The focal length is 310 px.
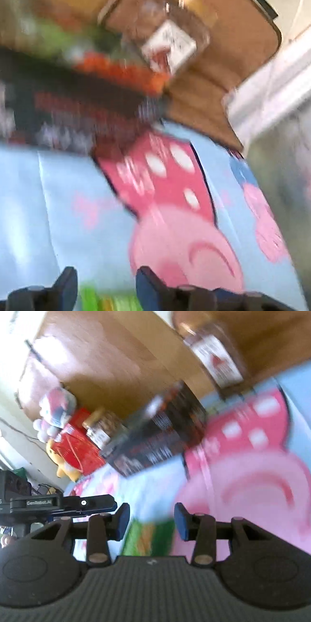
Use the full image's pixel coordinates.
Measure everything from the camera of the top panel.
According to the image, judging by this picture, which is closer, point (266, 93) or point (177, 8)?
point (177, 8)

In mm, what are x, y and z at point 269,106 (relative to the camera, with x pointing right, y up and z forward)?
(265, 118, 673)

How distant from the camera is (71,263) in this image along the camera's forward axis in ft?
0.619

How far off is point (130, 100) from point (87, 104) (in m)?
0.035

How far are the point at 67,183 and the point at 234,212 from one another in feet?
0.884

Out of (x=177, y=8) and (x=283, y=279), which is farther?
(x=283, y=279)

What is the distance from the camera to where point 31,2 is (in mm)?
247

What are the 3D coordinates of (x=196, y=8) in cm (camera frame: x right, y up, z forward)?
(6.0, 19.7, 37.4)

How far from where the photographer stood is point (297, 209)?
60.1 centimetres

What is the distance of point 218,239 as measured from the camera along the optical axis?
0.341 m

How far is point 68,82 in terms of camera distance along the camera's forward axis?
7.84 inches

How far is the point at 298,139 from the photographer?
0.630m

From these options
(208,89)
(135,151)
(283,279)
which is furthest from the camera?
(208,89)

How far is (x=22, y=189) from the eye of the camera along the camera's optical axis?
0.199m

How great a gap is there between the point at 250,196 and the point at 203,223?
20.1cm

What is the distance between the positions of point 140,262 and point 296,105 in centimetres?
56.8

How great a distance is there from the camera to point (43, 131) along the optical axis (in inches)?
8.71
